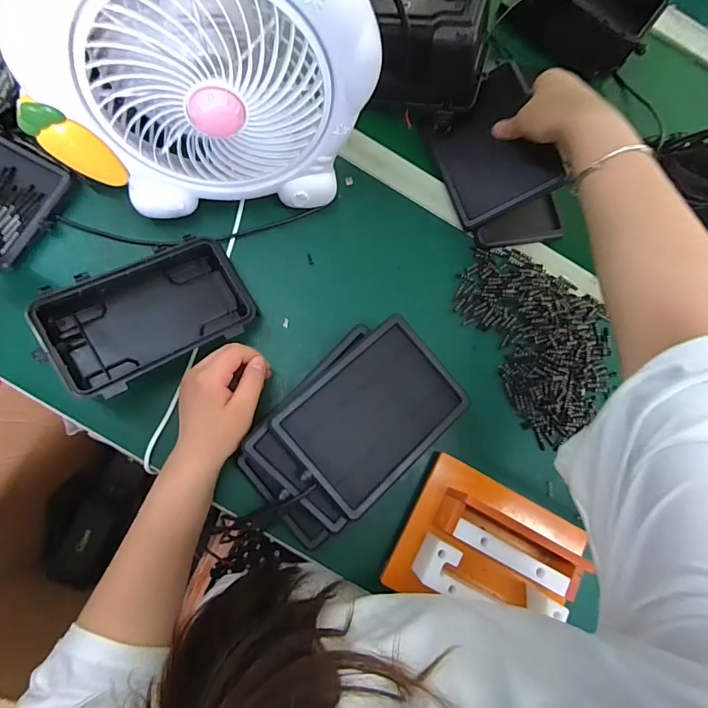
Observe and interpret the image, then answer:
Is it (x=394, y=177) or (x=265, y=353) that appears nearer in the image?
(x=265, y=353)

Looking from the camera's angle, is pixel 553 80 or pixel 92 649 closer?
pixel 92 649

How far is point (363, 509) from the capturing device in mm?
346

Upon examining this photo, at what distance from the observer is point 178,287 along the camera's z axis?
412 millimetres

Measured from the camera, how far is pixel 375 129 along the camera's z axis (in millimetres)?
490

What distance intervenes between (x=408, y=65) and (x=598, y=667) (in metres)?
0.53

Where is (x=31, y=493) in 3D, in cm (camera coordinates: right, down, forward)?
(-65.2, 28.2, 81.3)

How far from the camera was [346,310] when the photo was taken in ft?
1.46

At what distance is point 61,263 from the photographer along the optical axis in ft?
1.39

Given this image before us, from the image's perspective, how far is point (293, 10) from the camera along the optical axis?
26.2cm

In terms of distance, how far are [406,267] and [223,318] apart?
8.32 inches

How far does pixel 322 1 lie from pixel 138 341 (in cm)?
31.4

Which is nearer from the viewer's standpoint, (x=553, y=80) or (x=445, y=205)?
(x=553, y=80)

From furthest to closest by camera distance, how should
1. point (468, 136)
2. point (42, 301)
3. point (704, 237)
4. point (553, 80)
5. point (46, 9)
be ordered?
point (468, 136) > point (553, 80) > point (42, 301) > point (704, 237) > point (46, 9)

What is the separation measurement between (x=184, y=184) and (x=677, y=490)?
1.469 feet

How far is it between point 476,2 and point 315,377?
39.8 centimetres

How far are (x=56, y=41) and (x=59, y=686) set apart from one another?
45.7cm

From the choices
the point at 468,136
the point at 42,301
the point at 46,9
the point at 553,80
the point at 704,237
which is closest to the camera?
the point at 46,9

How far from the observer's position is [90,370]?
1.197 feet

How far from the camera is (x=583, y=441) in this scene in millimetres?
317

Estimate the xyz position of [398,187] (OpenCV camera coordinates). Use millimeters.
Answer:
(53, -197, 475)

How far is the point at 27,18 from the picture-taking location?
0.808ft

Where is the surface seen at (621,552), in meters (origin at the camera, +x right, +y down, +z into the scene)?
(0.171, 0.127, 0.258)
